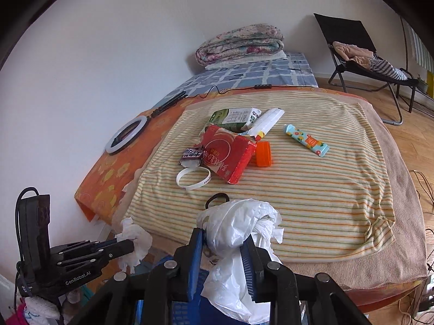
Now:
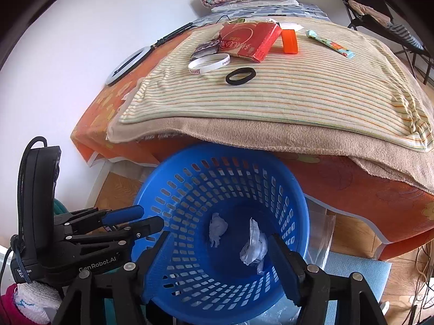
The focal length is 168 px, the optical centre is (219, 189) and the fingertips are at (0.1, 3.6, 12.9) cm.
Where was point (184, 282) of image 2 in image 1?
out of view
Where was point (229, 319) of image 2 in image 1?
out of view
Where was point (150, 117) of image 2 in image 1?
[147, 230]
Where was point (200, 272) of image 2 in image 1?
out of view
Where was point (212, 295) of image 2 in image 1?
out of view
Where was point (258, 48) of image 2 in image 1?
[233, 173]
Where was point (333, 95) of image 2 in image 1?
[292, 223]
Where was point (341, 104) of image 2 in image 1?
[297, 234]
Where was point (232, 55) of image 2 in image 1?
[212, 171]
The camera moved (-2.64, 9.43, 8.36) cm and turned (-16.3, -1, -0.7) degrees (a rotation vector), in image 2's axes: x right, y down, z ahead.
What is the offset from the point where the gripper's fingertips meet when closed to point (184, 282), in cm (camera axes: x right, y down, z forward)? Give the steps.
In image 1: out of view, so can't triangulate
Depth by eye: about 25.1 cm
Right of the camera: about -5.9 cm
Down from the camera: about 15.9 cm
From the fingertips = (right, down, depth) - fingertips = (-5.9, 15.9, 25.1) - (0.1, 3.6, 12.9) = (-6.0, 12.3, 12.2) cm
Is that point where the fingertips would close? no
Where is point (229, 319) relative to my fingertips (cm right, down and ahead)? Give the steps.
In image 1: out of view, so can't triangulate
Depth by eye: about 13.6 cm
Right of the camera: about 1.1 cm
Down from the camera: about 13.7 cm
From the fingertips = (right, down, depth) - fingertips = (1.1, 13.7, 13.6) - (0.1, 3.6, 12.9) = (1.0, 10.1, 0.7) cm
Is that point where the fingertips would close? no
